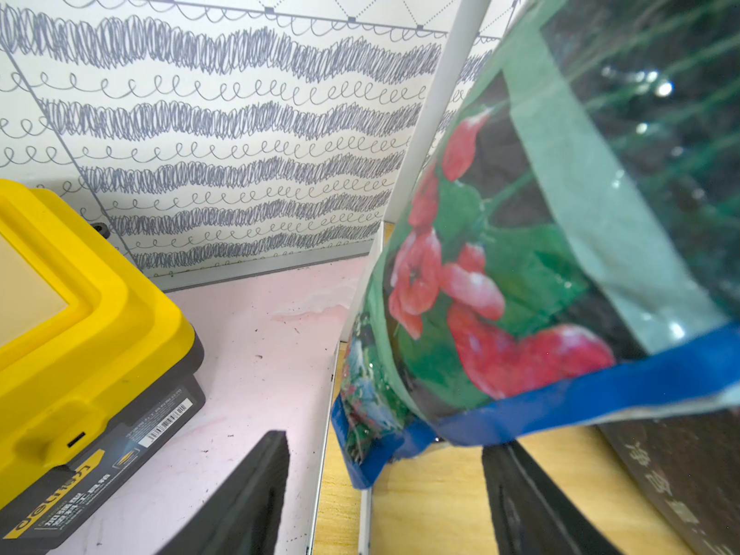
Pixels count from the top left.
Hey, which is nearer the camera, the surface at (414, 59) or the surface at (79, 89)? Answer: surface at (79, 89)
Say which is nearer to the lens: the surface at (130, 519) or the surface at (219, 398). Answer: surface at (130, 519)
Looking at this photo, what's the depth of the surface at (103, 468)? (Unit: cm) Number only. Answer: 24
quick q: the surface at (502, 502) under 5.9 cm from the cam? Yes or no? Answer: no
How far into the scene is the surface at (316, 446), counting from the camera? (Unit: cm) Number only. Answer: 32
